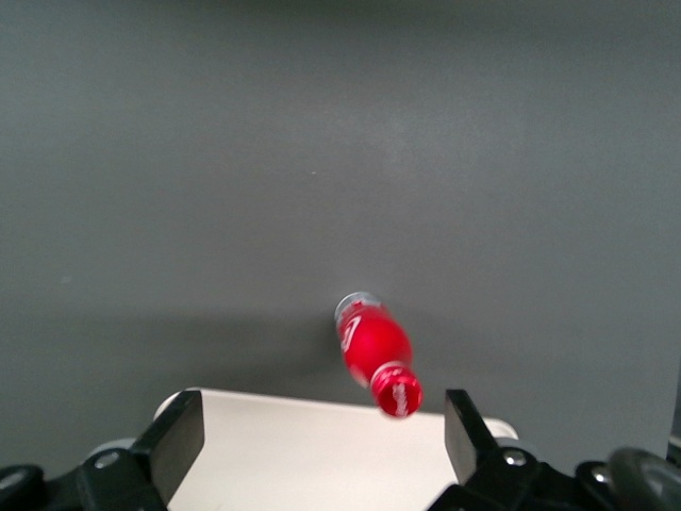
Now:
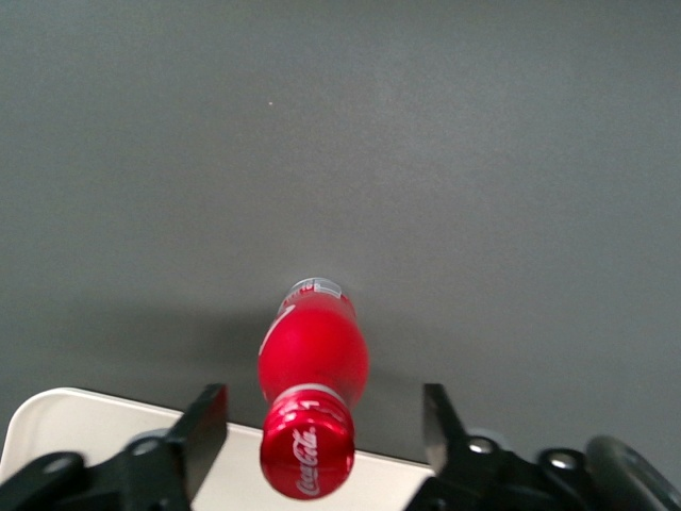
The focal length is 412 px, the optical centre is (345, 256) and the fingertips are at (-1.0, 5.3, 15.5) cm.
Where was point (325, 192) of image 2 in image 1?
[358, 231]
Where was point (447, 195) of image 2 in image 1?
[444, 224]
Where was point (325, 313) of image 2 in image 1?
[382, 320]
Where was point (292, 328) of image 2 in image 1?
[365, 332]
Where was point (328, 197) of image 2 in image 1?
[360, 234]
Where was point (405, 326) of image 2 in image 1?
[424, 318]
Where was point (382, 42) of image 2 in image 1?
[387, 120]
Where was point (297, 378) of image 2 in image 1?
[381, 361]
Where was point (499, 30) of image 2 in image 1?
[468, 103]
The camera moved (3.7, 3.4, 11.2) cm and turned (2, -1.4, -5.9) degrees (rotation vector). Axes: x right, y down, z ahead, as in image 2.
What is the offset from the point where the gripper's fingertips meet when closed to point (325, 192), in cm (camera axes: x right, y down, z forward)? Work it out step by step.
In image 1: (358, 231)
Lens distortion: small
Without the rotation = (358, 231) rotated by (-2, 1.4, 5.9) degrees = (370, 247)
Parallax in y = 247 - 192 = 55 px
Pixels from centre = 247 - 256 = -9 px
Depth = (focal length * move down - pixels from centre * move ahead) / parallax = (412 * 3.4 - (-9) * 11.2) / 55 = (1400.8 - (-100.8)) / 55 = 1501.6 / 55 = 27.3 cm
Right of the camera = (x - centre x) * depth / focal length = (325 - 345) * 27.3 / 412 = -1.3 cm
Down from the camera = (y - centre y) * depth / focal length = (192 - 256) * 27.3 / 412 = -4.2 cm
From the fingertips = (right, down, depth) - fingertips = (-1.3, -4.2, 27.3) - (-1.0, 5.3, 15.5) = (-0.3, -9.5, 11.8) cm
Is that point where the fingertips would close? no
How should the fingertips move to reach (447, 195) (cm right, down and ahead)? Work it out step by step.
In image 1: (444, 224)
Lens distortion: small
Without the rotation = (444, 224) rotated by (-2, 1.4, 5.9) degrees = (457, 249)
Parallax in y = 249 - 195 = 54 px
Pixels from centre = 249 - 256 = -7 px
Depth = (focal length * move down - pixels from centre * move ahead) / parallax = (412 * 3.4 - (-7) * 11.2) / 54 = (1400.8 - (-78.4)) / 54 = 1479.2 / 54 = 27.4 cm
Right of the camera = (x - centre x) * depth / focal length = (447 - 345) * 27.4 / 412 = 6.8 cm
Down from the camera = (y - centre y) * depth / focal length = (195 - 256) * 27.4 / 412 = -4.1 cm
From the fingertips = (right, down, depth) - fingertips = (6.8, -4.1, 27.4) - (-1.0, 5.3, 15.5) = (7.8, -9.4, 11.9) cm
Is that point where the fingertips would close? no
